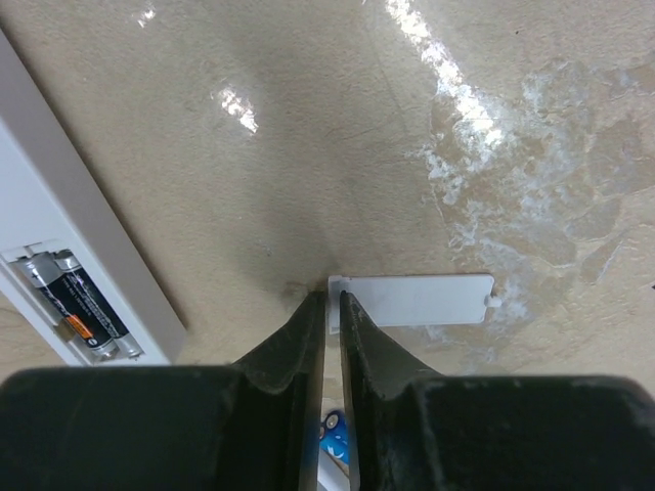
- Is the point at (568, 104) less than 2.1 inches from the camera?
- no
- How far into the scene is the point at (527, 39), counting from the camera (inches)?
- 4.2 inches
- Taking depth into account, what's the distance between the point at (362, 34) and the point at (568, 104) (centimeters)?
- 6.3 centimeters
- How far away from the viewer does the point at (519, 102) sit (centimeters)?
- 11.5 centimeters
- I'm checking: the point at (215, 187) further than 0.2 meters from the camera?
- no
